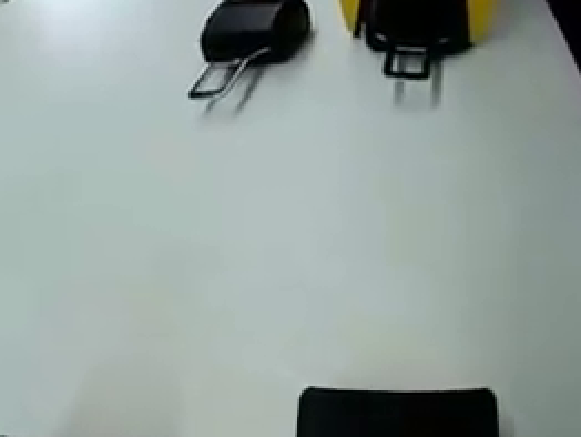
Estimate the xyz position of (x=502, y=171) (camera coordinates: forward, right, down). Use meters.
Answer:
(0.175, 0.083, -0.022)

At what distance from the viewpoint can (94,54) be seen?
0.994 feet

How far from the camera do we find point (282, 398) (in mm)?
139

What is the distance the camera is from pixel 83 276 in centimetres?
18.6

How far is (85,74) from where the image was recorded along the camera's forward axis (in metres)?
0.29

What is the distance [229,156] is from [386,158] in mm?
68

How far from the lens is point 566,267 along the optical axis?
0.478 feet

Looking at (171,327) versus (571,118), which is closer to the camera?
(171,327)

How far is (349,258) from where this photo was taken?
0.16 meters

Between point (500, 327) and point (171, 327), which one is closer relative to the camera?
point (500, 327)

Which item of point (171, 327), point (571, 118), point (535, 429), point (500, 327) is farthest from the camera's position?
point (571, 118)

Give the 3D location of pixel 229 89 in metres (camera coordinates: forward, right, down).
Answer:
(0.228, -0.032, -0.065)

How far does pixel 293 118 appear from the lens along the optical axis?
212 mm

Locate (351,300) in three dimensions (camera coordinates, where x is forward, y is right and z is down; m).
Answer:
(0.154, 0.020, 0.027)

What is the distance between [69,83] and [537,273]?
0.30m

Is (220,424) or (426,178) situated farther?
(426,178)

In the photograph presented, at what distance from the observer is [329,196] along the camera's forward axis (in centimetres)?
18.2

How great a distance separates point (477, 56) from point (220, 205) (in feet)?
0.49

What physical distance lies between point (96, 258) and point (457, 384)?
15.2cm

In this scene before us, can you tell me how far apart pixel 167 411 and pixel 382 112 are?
0.15m

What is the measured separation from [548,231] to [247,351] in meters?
0.12

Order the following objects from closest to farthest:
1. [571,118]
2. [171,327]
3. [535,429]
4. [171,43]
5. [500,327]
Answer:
1. [535,429]
2. [500,327]
3. [171,327]
4. [571,118]
5. [171,43]

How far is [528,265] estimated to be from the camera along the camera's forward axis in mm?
149
